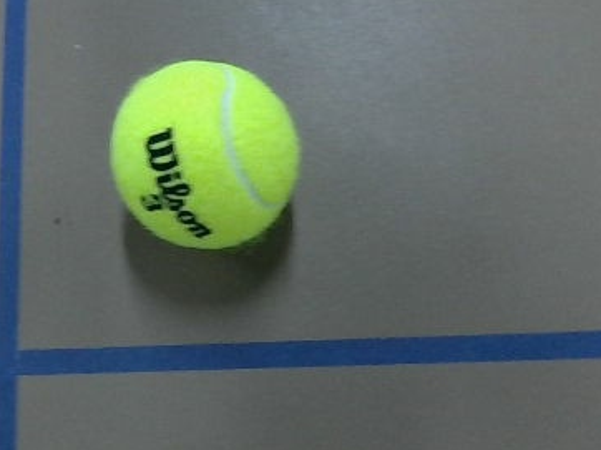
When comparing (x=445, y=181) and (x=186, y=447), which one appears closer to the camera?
(x=186, y=447)

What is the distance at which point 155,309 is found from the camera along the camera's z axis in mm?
306

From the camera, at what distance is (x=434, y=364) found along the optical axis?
0.303m

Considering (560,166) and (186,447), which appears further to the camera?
(560,166)

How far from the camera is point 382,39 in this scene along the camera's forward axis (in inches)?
12.93

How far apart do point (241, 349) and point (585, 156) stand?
0.156 m

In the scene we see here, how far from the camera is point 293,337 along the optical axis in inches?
11.99

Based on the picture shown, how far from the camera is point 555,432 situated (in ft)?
0.981

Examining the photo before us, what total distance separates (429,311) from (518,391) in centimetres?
4.3

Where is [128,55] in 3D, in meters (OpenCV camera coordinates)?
(-0.075, -0.074, 0.327)

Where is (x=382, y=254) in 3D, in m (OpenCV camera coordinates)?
(0.032, 0.012, 0.311)

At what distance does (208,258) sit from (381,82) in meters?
0.103

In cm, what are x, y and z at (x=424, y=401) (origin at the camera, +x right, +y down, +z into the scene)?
(4.6, 6.7, 30.1)

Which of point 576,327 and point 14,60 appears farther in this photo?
point 14,60

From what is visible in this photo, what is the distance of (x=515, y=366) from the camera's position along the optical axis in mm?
303

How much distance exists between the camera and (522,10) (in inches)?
13.02

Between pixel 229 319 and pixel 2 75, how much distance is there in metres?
0.148

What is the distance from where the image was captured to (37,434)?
0.296 metres

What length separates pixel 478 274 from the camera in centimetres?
31.0

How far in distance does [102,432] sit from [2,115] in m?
0.142

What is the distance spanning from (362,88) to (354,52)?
0.017 m
